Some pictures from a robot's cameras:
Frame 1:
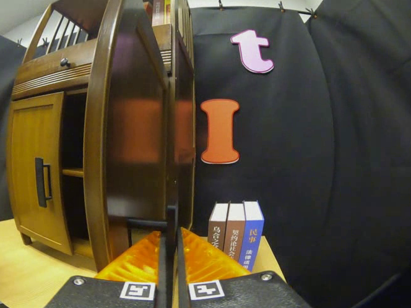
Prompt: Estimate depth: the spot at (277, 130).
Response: around 85.6 centimetres

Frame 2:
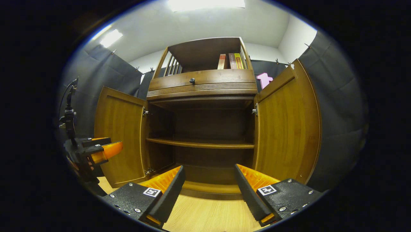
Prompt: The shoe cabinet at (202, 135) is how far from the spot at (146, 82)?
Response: around 119.9 centimetres

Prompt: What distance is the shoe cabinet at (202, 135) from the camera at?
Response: around 78.3 centimetres

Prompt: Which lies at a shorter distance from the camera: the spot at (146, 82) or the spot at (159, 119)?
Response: the spot at (159, 119)

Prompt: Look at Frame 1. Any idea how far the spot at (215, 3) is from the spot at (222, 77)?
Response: around 64.8 centimetres

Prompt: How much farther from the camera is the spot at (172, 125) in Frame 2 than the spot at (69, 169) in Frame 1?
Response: 36.7 centimetres

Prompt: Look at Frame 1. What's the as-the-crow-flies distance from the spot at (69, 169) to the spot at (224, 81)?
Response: around 75.7 centimetres

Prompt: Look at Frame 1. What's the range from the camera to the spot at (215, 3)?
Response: around 89.1 centimetres

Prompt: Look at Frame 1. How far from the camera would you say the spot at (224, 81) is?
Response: around 86.0 centimetres

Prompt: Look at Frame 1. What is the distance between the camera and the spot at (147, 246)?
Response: around 10.9 centimetres

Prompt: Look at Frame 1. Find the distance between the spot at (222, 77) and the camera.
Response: around 85.9 centimetres

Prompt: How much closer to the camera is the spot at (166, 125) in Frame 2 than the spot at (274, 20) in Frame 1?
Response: 14.0 centimetres

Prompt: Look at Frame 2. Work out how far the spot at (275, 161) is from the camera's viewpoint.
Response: around 20.4 centimetres

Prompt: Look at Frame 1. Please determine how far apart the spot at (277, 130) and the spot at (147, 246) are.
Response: around 84.9 centimetres

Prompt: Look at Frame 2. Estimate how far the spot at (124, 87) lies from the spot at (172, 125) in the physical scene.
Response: around 92.3 centimetres

